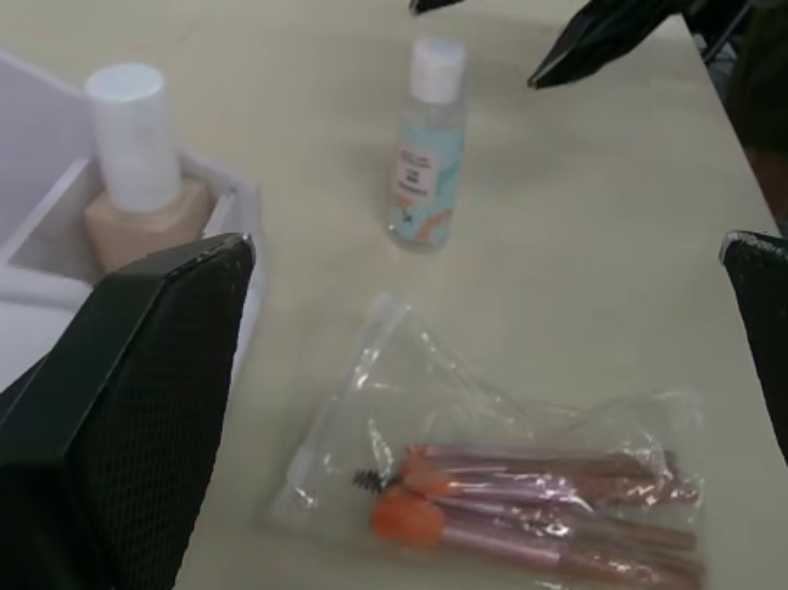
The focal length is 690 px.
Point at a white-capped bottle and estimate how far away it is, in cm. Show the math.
Location: (433, 121)
Opposite edges: (400, 140), (462, 148)
Apparent span = sqrt((462 - 400)^2 + (148 - 140)^2) = 63 px
Physical span: about 2.8 cm
Distance = focal length * physical span / apparent span = 690 * 2.8 / 63 = 30.7 cm
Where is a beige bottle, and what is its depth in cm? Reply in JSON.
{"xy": [149, 209], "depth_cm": 23.0}
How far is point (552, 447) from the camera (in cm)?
25.7
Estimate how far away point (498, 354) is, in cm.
29.3
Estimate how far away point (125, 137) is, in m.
0.215
